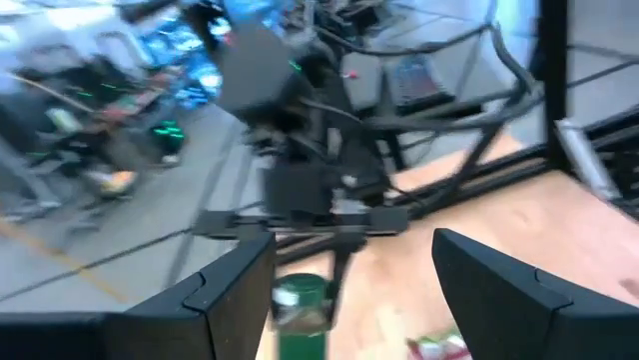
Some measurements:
- range to the spot at (94, 77) (metres): 4.0
- more distant: the spot at (207, 201) or the spot at (327, 57): spot at (207, 201)
- camera range to the spot at (605, 34) (metres): 2.7
- the jar at (299, 299) / the spot at (93, 192) distance (metres): 4.4
- sensor-to-spot at (57, 176) distance (metres): 3.4
- depth to the spot at (164, 200) (metres): 3.5
- 3D distance between the spot at (605, 34) and the spot at (94, 77) (metres): 5.4
